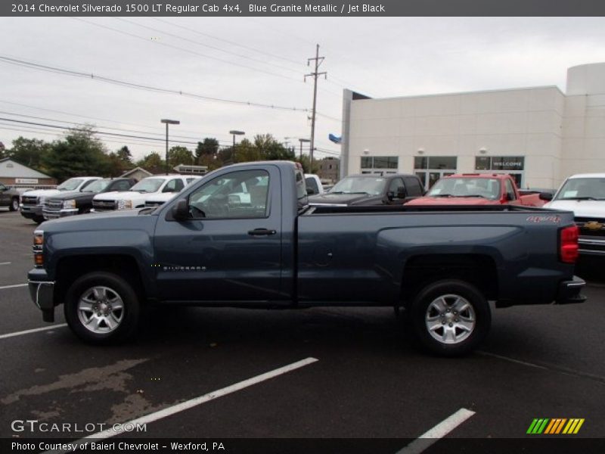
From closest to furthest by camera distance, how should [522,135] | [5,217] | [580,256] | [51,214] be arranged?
[580,256]
[51,214]
[5,217]
[522,135]

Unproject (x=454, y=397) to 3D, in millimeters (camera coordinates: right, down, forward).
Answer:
(1248, 1404, 4188)

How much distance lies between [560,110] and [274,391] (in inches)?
1197

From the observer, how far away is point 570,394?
13.9 feet

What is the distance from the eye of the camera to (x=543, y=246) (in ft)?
16.0

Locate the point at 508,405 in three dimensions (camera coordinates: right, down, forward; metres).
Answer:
(1.64, 1.42, 4.05)

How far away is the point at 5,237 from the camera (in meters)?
15.2

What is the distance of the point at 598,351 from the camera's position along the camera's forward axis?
5.32 meters

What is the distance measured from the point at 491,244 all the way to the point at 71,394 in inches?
157

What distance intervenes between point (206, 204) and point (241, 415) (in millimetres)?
2286

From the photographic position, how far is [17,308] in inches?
272

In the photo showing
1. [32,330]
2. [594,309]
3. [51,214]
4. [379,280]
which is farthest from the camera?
[51,214]

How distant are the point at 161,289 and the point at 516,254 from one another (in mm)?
3546

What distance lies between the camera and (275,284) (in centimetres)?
510

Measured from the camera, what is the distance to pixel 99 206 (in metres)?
16.5

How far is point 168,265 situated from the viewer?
5.16m

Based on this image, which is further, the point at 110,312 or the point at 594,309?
the point at 594,309

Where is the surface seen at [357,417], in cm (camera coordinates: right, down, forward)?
(41, 143, 381)

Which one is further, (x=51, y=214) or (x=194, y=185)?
(x=51, y=214)

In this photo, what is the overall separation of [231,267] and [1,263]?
781 cm

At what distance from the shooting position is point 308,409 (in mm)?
3936

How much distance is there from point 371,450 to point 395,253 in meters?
2.07

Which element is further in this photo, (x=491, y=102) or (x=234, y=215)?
(x=491, y=102)
